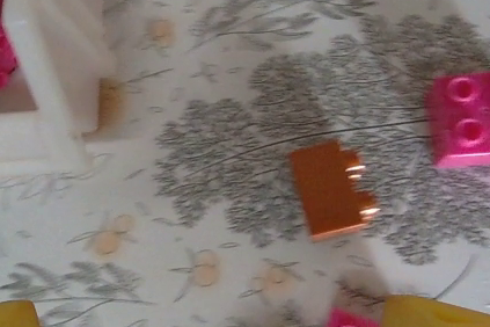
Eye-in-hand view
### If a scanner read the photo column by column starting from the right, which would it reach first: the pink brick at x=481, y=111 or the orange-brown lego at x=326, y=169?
the pink brick

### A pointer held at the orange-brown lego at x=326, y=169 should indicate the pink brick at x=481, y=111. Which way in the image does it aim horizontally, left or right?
right

